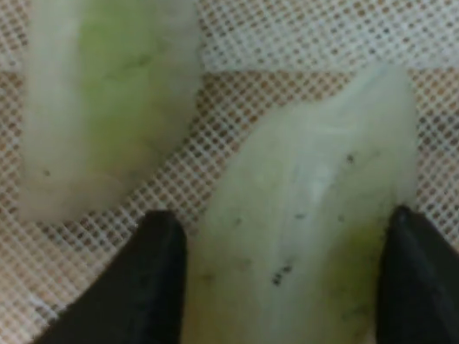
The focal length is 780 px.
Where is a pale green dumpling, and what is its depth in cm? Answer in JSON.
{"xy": [114, 34], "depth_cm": 10.5}
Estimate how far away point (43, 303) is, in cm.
12.2
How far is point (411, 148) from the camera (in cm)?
11.4
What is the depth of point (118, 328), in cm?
8.2
